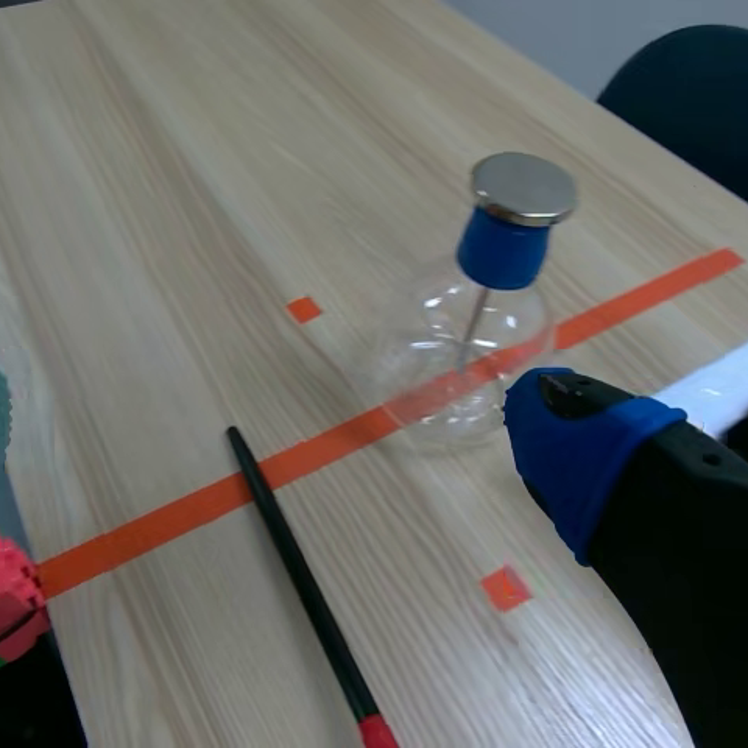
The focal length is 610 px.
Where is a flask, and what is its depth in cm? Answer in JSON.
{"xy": [468, 326], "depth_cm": 30.0}
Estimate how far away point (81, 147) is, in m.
0.534
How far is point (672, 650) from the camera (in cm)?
7.7
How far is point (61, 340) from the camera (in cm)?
40.5
